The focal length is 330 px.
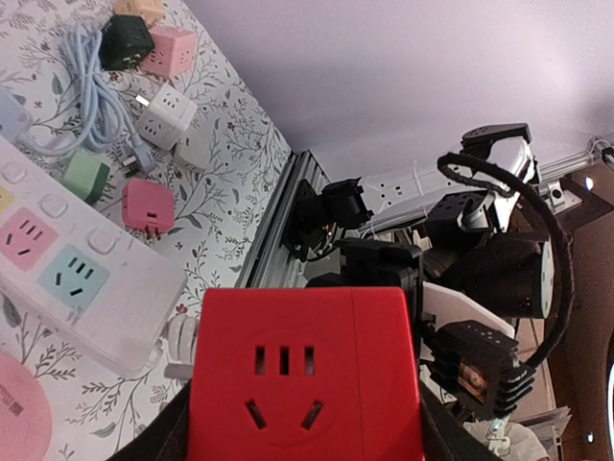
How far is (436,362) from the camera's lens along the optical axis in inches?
5.86

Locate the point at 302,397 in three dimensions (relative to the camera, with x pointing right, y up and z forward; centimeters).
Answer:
(0.0, -4.3, 7.5)

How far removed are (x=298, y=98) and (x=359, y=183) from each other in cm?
28.2

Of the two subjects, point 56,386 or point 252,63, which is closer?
point 56,386

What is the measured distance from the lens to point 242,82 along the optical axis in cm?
63.2

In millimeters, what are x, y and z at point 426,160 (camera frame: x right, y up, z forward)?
(305, 162, 767)

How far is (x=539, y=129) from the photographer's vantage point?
2.063 ft

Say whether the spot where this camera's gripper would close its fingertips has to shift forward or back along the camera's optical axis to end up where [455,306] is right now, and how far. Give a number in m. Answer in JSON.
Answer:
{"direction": "forward", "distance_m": 0.073}

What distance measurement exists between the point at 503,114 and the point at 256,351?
2.573ft

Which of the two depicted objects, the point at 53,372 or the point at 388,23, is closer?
the point at 53,372

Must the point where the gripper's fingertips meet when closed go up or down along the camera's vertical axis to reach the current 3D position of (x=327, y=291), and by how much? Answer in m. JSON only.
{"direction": "up", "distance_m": 0.034}

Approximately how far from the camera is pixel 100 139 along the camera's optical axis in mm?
302

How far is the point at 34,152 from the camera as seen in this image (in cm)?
24.3

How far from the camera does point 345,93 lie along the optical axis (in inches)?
27.08

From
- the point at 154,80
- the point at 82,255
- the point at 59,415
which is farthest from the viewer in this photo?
the point at 154,80

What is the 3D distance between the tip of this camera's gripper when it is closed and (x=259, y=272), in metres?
0.417

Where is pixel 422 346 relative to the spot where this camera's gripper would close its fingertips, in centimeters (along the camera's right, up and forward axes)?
(7.1, -2.0, 8.8)

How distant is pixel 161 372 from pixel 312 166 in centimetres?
59.5

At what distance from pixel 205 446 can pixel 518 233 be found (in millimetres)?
246

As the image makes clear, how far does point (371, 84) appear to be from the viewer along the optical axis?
660mm

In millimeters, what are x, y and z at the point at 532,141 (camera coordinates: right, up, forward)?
(566, 208, 656)

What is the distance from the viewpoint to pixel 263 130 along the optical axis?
0.647m

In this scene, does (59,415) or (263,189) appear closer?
(59,415)

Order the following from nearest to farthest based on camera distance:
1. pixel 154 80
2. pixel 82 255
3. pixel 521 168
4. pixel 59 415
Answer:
pixel 82 255, pixel 59 415, pixel 521 168, pixel 154 80

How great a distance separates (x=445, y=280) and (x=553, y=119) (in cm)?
68.8

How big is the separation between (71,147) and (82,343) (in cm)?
21.0

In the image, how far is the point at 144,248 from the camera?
0.191m
